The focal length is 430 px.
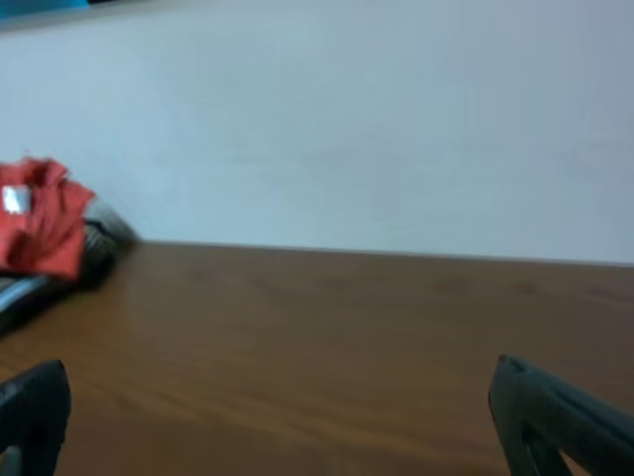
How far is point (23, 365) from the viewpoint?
41.5 centimetres

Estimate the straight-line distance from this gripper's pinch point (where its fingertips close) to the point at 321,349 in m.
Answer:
0.344

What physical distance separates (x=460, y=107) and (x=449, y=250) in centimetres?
18.4

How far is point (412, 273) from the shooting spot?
562 mm

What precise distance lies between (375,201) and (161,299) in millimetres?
309

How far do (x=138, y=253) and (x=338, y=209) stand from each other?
32.8cm

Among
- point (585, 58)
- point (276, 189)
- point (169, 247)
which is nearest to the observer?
point (585, 58)

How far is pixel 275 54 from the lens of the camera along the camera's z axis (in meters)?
0.545

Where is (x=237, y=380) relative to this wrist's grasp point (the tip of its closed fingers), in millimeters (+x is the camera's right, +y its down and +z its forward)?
(-65, 97, 298)

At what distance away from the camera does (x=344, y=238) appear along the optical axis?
2.033 feet

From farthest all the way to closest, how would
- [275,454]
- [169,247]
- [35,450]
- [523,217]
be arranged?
[169,247] → [523,217] → [275,454] → [35,450]

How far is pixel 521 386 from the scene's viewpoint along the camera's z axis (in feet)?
0.290

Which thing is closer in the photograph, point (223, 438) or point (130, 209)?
point (223, 438)

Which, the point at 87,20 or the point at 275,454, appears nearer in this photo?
the point at 275,454

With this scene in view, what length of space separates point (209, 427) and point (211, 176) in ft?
1.273

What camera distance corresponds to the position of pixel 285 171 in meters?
0.601

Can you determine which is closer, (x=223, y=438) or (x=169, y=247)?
(x=223, y=438)

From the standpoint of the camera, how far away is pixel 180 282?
1.863ft

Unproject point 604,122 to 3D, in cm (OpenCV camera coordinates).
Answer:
(31.1, -12.6, 49.5)

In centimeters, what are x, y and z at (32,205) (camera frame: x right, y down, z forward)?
(-36.6, -4.2, 51.6)

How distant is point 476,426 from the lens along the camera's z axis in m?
0.339

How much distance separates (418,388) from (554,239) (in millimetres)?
299

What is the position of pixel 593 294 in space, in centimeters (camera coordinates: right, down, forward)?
(30.3, 6.2, 50.0)

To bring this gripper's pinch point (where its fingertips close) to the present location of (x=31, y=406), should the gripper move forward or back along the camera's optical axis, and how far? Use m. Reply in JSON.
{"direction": "back", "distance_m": 0.019}

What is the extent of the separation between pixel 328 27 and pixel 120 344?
441mm

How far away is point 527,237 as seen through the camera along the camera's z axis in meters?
0.560

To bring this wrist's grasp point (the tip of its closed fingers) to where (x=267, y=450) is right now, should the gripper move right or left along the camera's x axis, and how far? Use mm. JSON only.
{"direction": "left", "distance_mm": 28}
